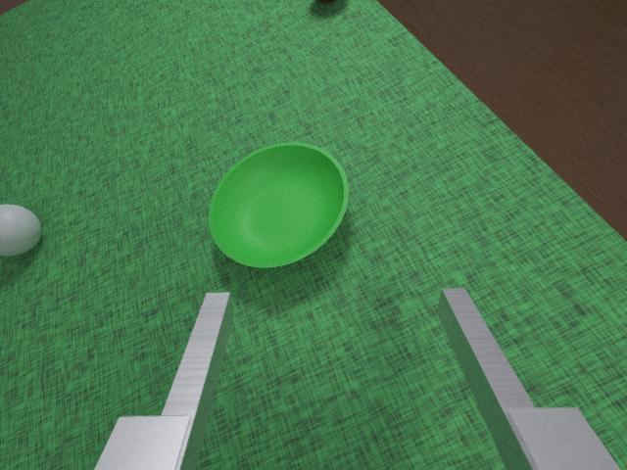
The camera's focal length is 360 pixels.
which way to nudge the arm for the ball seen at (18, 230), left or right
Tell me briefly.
My answer: left.

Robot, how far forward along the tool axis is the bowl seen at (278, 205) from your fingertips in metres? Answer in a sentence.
The bowl is 0.124 m ahead.

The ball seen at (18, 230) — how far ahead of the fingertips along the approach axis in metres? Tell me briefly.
About 0.136 m.

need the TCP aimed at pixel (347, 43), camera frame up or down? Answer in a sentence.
Shift up.

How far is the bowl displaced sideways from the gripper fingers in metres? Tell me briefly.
Close to 0.033 m left.

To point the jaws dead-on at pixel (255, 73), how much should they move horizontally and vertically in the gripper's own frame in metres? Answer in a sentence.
Move 0.062 m left and 0.056 m up to align with pixel (255, 73).

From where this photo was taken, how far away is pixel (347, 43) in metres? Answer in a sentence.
It's roughly 0.334 m from the lens.

